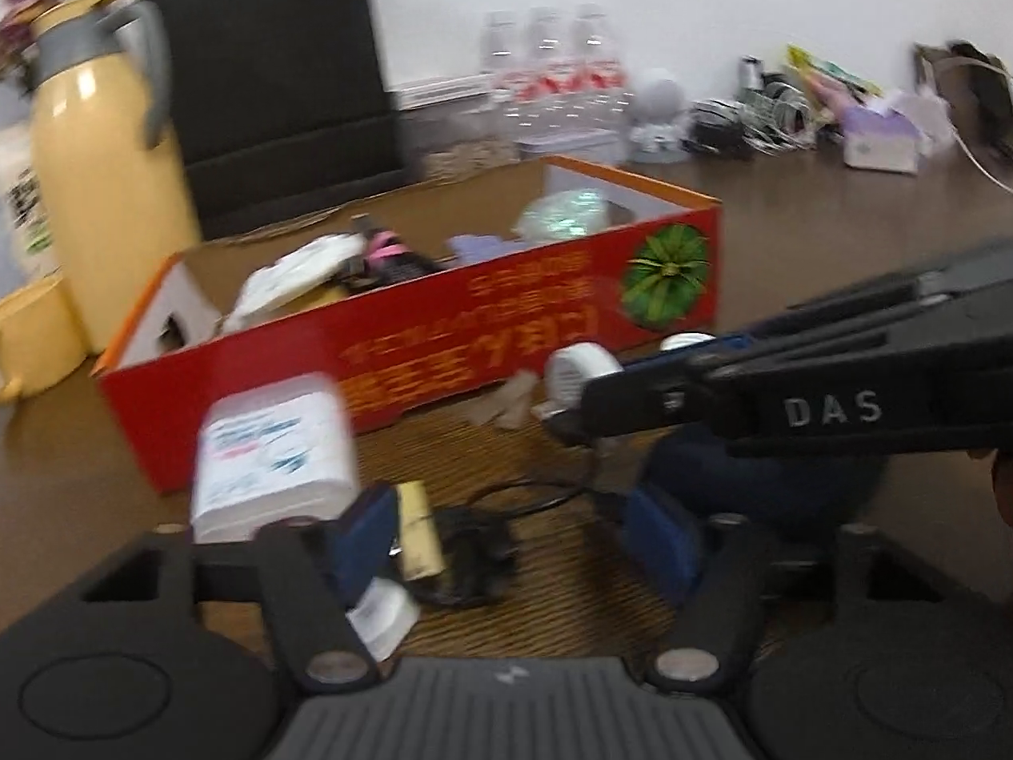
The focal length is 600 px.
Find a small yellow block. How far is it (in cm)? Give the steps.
Pixel: (418, 527)
Opposite edges: (406, 482), (426, 579)
Span in pixels = sqrt((426 - 406)^2 + (579 - 482)^2) = 99 px
Real span: about 3.2 cm
Depth = focal length * real span / span in pixels = 600 * 3.2 / 99 = 19.4 cm
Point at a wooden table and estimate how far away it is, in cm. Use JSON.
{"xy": [78, 516], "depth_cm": 24.5}
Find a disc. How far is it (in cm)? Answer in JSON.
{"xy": [574, 371], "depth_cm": 20.0}
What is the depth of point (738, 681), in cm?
5.8
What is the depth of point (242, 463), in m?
0.200
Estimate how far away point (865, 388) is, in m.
0.097
